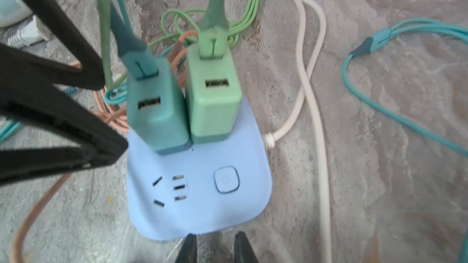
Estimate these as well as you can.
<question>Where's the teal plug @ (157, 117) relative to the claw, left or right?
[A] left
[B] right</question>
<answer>[A] left</answer>
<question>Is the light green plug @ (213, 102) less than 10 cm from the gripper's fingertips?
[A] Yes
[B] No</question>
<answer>[A] Yes</answer>
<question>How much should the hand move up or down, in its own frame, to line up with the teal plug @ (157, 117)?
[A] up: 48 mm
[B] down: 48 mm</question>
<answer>[A] up: 48 mm</answer>
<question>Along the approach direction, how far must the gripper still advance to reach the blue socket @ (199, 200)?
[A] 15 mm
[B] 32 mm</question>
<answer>[B] 32 mm</answer>
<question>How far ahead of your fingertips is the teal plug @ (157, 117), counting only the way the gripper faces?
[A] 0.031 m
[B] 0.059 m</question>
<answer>[A] 0.031 m</answer>
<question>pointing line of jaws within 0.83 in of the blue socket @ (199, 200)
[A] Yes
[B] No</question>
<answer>[A] Yes</answer>
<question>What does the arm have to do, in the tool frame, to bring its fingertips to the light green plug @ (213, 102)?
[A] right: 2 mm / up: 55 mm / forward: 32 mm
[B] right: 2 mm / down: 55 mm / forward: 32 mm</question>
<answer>[A] right: 2 mm / up: 55 mm / forward: 32 mm</answer>
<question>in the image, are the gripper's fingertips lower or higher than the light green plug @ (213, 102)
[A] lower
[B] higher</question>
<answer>[A] lower</answer>
